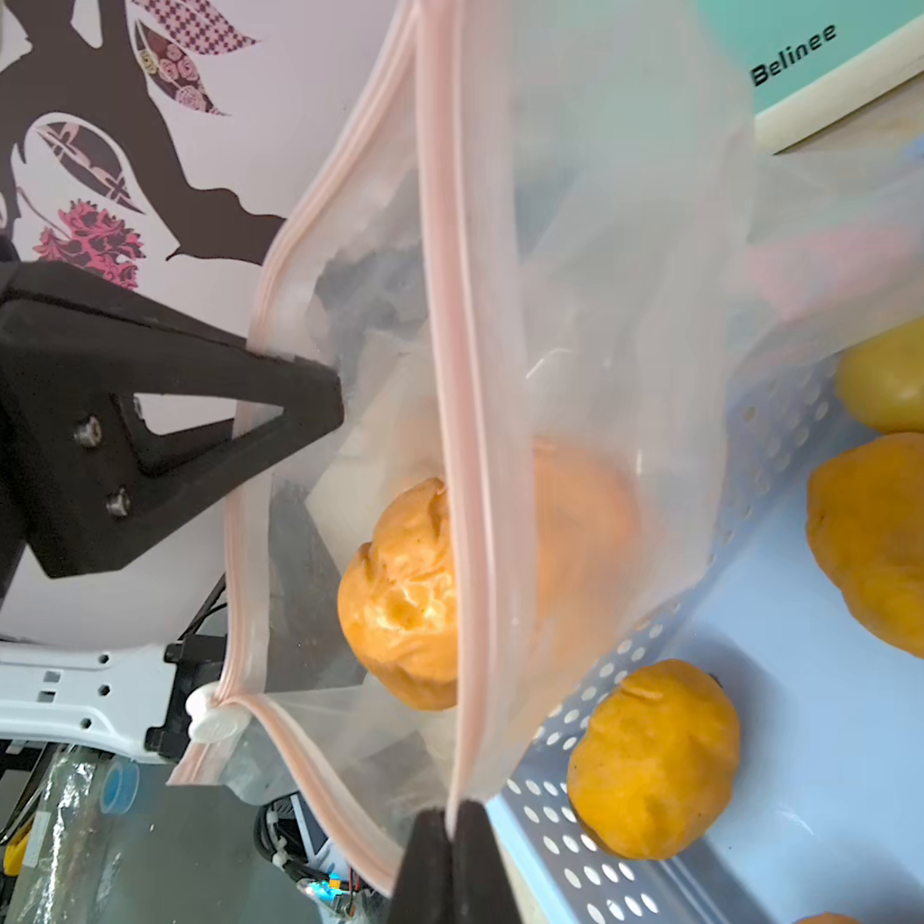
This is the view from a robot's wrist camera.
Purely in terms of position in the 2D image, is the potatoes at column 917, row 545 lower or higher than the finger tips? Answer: higher
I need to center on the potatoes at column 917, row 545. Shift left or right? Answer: right
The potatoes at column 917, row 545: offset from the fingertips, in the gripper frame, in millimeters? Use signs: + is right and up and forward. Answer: 172, -22, 129
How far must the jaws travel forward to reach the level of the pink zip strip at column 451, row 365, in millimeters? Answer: 25
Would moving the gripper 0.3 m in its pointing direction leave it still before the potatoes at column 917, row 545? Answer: no
